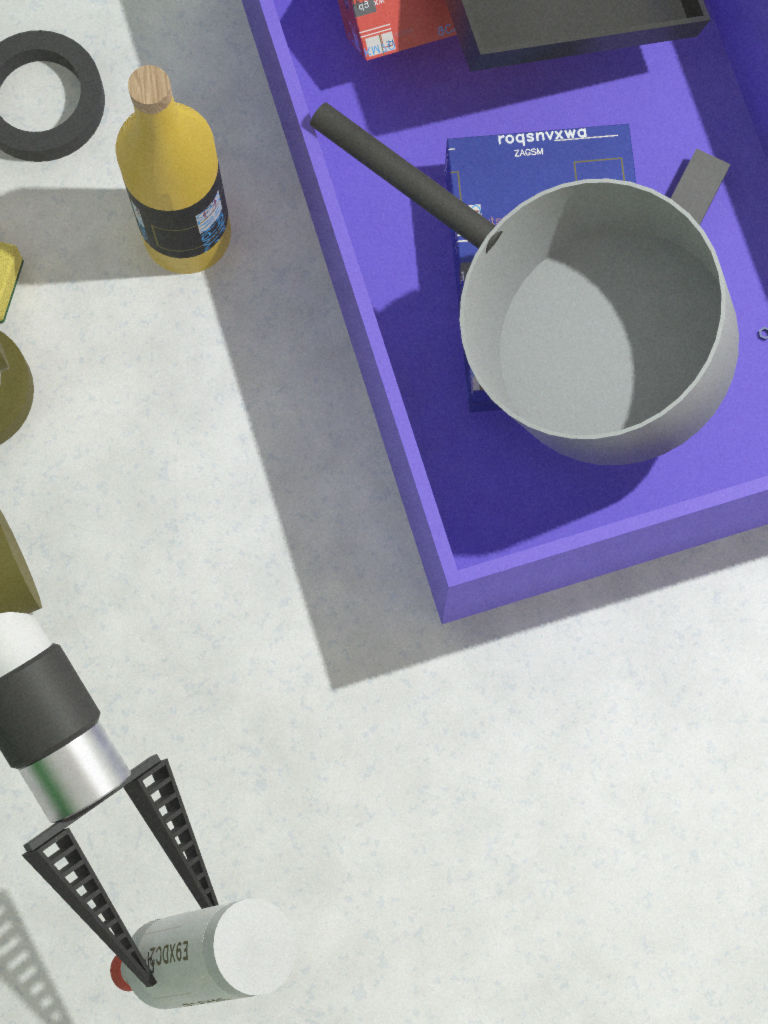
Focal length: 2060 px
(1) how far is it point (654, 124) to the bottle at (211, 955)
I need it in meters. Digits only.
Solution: 0.83
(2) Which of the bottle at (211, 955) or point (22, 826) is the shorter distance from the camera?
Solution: bottle at (211, 955)
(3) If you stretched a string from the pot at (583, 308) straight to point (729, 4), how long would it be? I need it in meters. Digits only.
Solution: 0.32
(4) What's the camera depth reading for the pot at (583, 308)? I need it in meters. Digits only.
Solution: 1.65
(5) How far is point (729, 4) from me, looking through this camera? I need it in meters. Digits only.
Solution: 1.75
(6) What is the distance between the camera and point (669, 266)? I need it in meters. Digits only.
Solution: 1.63
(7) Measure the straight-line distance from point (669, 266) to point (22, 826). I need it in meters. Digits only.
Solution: 0.68
